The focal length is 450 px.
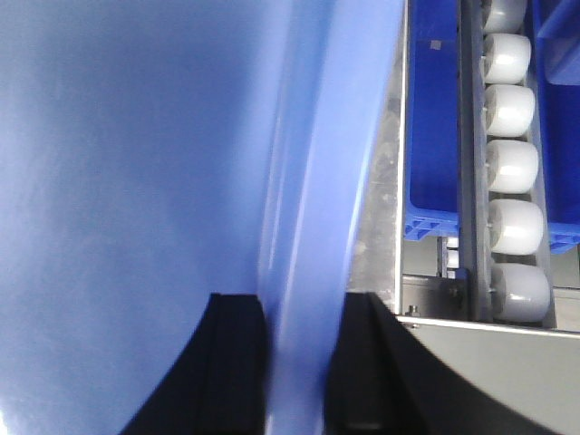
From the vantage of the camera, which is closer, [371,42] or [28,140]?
[371,42]

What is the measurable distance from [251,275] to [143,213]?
0.188 ft

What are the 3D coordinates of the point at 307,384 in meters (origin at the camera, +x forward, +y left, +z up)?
(0.093, -0.004, -0.038)

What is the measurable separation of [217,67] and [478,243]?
17.0 centimetres

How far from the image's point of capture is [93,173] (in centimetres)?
20.6

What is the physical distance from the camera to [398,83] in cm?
26.2

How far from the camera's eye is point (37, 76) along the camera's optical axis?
0.211 meters

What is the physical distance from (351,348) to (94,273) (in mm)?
145

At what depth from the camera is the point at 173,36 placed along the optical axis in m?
0.221

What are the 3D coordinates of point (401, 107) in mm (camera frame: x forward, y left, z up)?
(256, -64, 54)

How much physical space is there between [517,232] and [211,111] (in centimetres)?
17.5

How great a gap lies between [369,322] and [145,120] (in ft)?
0.517

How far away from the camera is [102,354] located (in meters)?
0.192

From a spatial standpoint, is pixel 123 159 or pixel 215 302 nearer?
pixel 215 302

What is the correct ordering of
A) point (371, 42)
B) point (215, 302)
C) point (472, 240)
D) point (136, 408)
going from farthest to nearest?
point (472, 240) > point (136, 408) > point (215, 302) > point (371, 42)

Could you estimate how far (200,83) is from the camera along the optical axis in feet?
0.725

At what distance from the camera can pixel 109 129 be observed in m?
0.211

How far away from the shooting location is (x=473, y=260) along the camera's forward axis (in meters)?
0.254

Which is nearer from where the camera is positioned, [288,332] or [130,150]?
[288,332]

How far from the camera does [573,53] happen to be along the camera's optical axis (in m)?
0.208

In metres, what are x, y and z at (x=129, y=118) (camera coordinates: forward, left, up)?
(0.213, 0.075, 0.040)

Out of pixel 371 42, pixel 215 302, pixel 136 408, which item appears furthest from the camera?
pixel 136 408

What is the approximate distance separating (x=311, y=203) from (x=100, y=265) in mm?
143
